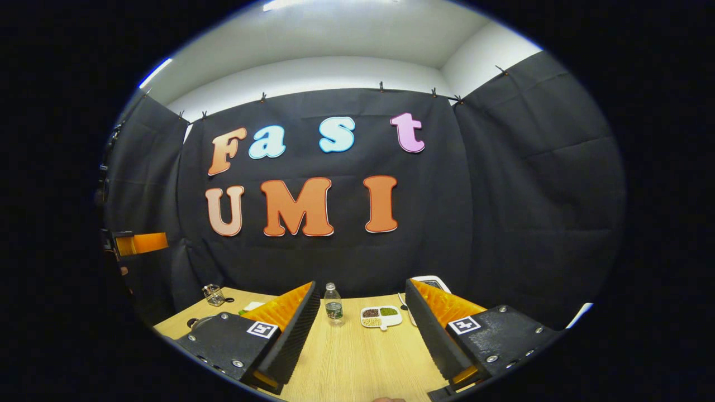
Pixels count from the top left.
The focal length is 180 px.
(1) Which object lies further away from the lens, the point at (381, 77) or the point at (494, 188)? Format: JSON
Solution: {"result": "point at (381, 77)"}
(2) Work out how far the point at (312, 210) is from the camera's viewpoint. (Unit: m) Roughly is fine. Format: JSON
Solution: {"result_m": 0.86}
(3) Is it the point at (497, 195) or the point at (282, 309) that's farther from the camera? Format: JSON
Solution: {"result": "point at (497, 195)"}
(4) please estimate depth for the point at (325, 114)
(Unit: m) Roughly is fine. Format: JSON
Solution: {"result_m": 0.91}
